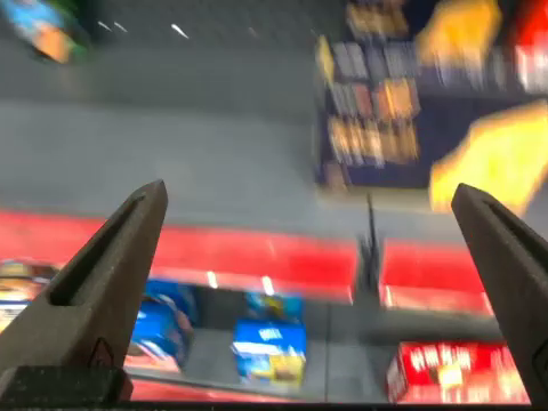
**Estimate the real-world distance between the surface at (103, 335) and the dark box at (391, 109). A rough figure will do.**
Around 204 millimeters.

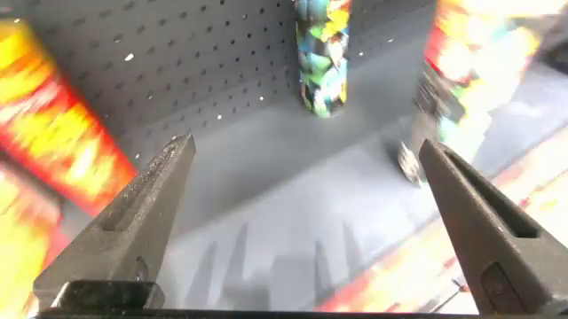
**Estimate the real-world distance between the back can at (320, 53) and the surface at (68, 34). A rough figure will do.**
Around 270 millimeters.

